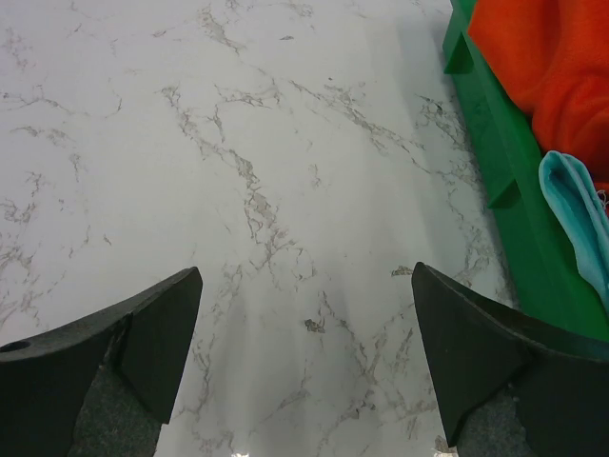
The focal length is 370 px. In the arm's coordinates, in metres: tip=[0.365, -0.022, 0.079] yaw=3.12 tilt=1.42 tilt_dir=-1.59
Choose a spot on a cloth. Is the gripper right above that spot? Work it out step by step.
Cloth: pixel (544, 48)
Spot straight below the gripper: (305, 325)
Offset right in the picture ≈ 0.124 m
Offset up in the picture ≈ 0.120 m
Picture right, in the arm's axes = (cos(yaw), sin(yaw)) = (cos(3.12), sin(3.12)) = (-1.000, 0.022)
Picture up, in the arm's axes = (-sin(yaw), cos(yaw)) = (-0.022, -1.000)
Move = offset right × picture right + offset up × picture up = 0.124 × (-1.000, 0.022) + 0.120 × (-0.022, -1.000) = (-0.127, -0.117) m
New position = tip + move = (0.365, -0.022) + (-0.127, -0.117) = (0.238, -0.139) m
Distance to move = √((-0.127)² + (-0.117)²) = 0.173 m
Lined up (within 0.02 m)? 0.173 ≥ 0.02, so no
